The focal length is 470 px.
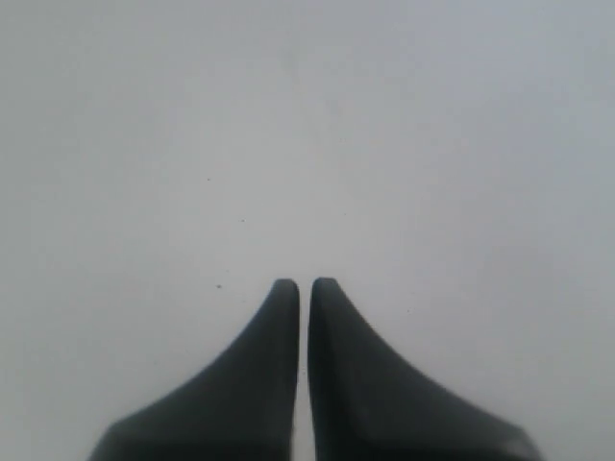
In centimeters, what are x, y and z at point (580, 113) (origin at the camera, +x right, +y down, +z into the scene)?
(40.6, -14.1, 70.6)

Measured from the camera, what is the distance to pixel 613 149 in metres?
0.707

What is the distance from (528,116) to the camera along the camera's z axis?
70.9 centimetres

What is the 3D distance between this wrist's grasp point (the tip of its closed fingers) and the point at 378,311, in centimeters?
59.9

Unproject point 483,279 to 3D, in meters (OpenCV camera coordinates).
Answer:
(0.264, 0.105, 0.705)

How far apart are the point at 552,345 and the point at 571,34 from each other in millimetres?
460

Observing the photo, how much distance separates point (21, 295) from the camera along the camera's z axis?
0.661 meters

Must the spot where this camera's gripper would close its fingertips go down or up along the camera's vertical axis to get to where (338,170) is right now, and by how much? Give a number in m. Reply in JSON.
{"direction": "up", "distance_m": 0.090}

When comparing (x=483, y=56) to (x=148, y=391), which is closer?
(x=148, y=391)

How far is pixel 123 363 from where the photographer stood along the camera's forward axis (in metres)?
0.662

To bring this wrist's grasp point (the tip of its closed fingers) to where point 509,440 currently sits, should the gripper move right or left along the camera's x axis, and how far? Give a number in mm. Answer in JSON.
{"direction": "right", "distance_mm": 21}

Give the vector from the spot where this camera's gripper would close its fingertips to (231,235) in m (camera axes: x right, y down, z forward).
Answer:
(-0.110, 0.007, 0.567)

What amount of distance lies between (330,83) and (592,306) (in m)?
0.510

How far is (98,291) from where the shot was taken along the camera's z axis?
0.667 m

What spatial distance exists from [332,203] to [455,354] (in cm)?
28.5

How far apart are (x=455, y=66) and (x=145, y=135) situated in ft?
1.544

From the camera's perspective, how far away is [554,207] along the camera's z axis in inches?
27.87

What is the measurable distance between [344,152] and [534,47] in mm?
321

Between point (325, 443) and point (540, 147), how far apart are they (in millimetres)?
727

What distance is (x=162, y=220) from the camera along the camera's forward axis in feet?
2.237

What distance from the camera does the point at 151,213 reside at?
2.236 feet

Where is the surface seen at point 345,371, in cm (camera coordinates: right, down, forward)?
(0.6, 2.5, 7.3)

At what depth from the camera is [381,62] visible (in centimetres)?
71.6
